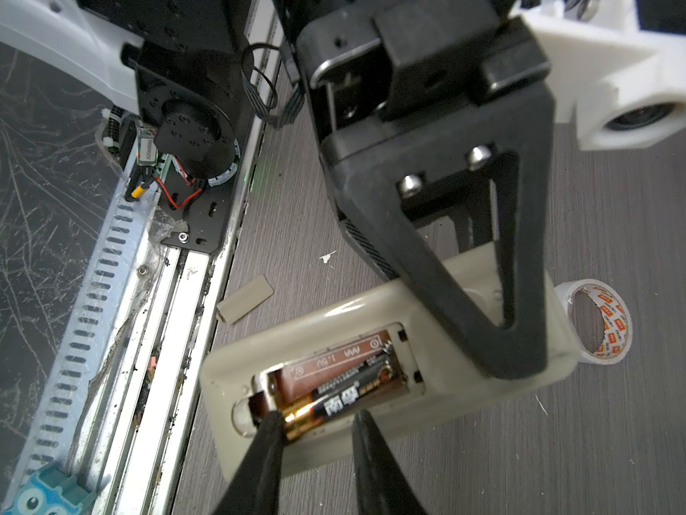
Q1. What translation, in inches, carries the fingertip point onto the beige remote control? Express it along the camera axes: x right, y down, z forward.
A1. 0.2, -1.2, 0.4

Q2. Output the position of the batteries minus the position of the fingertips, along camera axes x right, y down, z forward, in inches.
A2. 0.4, -0.3, 0.2

